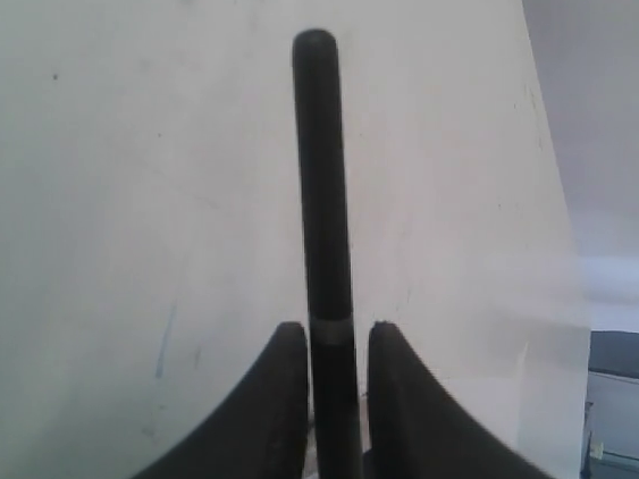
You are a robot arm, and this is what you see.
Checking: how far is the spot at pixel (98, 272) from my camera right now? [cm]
11.2
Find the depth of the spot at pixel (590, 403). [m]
2.424
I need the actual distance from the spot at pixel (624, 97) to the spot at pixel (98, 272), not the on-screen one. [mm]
559
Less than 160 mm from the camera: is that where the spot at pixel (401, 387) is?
yes
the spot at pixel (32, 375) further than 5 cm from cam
yes
